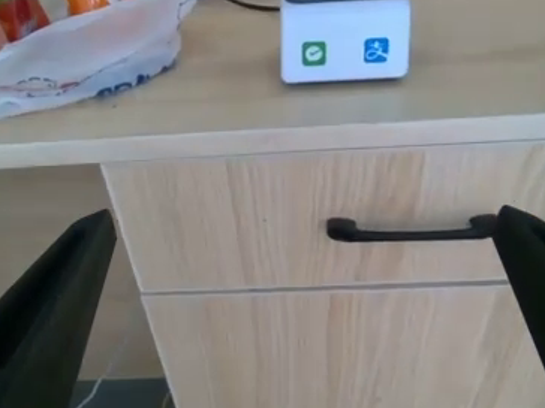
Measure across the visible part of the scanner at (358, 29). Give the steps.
Real size: about 9.5 cm
Edge pixels: (280, 29), (410, 29)
Size in pixels = 410 - 280 = 130 px
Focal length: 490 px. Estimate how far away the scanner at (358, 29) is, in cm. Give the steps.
Depth = focal length * real size / size in pixels = 490 * 9.5 / 130 = 35.8 cm
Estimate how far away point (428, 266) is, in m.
0.42
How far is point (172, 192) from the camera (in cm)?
36.6
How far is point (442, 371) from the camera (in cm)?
52.5
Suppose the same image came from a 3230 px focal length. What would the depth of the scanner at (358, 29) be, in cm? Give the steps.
Depth = focal length * real size / size in pixels = 3230 * 9.5 / 130 = 236.0 cm
